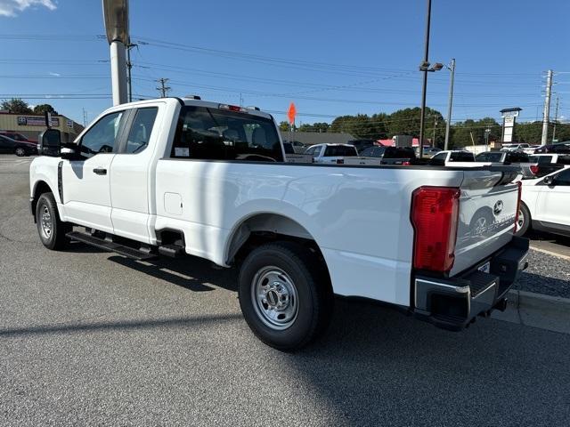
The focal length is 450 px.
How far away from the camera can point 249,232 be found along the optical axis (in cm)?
391

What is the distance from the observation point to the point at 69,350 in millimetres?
3533

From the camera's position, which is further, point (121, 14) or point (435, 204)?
point (121, 14)

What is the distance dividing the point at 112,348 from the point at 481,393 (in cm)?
279

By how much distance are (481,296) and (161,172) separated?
9.79 feet

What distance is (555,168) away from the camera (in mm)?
10867

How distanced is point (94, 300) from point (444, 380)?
348 centimetres

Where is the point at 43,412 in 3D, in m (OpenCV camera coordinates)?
(-1.48, 1.22, 2.74)

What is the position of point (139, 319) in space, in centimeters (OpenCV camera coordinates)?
(-137, 100, 420)

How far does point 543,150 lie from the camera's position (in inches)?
1222

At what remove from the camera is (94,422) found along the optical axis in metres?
2.66

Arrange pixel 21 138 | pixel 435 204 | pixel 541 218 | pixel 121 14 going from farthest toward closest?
pixel 21 138 > pixel 121 14 > pixel 541 218 > pixel 435 204

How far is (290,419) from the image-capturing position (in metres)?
2.74

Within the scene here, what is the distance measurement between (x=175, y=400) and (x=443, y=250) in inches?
76.6

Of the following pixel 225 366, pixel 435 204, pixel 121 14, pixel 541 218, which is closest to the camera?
pixel 435 204

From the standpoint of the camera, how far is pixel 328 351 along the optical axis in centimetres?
361

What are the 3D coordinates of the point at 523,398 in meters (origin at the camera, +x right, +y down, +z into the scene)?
(1.60, 1.24, 3.00)

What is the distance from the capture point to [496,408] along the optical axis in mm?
2869

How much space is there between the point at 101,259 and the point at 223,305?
2550mm

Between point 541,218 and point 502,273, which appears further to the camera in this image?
point 541,218

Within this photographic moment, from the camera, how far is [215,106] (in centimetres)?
511

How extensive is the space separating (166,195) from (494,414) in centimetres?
321

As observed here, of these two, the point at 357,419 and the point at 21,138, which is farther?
the point at 21,138
